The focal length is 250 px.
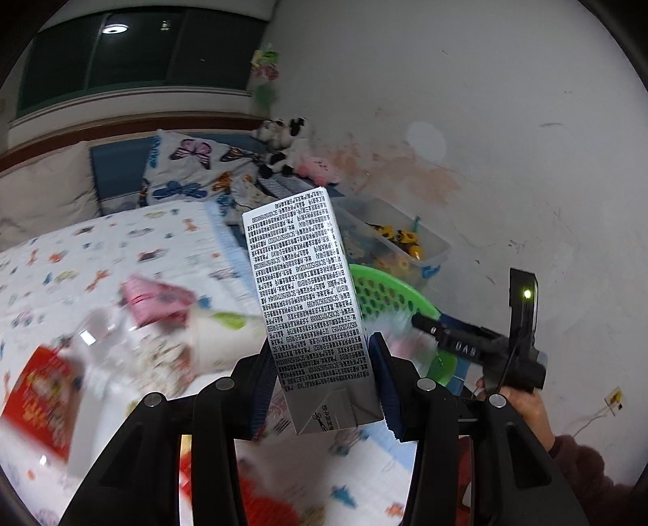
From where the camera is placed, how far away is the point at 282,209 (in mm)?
108

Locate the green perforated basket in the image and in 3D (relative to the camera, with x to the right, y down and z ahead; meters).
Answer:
(385, 291), at (0.125, 0.034, 0.491)

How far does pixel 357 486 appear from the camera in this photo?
0.178 meters

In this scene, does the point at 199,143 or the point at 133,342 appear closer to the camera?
the point at 133,342

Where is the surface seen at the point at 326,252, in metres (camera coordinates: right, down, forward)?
(0.001, -0.010, 0.105)

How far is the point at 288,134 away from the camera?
117.2cm

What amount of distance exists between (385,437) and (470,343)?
0.137 metres

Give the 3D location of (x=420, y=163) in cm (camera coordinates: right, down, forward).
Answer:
(39.9, -45.6, 89.2)

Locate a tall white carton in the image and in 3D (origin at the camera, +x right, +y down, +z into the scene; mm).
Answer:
[299,283], at (-10, 3, 105)

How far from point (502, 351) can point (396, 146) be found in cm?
100.5

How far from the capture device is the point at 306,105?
1.237 m

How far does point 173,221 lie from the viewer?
1.436 ft

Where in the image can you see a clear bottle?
(101,336)

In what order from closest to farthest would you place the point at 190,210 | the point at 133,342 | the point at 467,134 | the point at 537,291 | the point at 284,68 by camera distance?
the point at 537,291 < the point at 133,342 < the point at 190,210 < the point at 467,134 < the point at 284,68

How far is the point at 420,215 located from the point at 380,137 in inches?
15.90

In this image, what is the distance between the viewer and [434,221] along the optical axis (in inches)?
36.22

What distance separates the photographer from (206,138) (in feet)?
3.501

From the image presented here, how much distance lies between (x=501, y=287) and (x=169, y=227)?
104.7cm

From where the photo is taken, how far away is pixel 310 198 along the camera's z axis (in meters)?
0.106

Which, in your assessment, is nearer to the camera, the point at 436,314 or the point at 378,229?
the point at 436,314
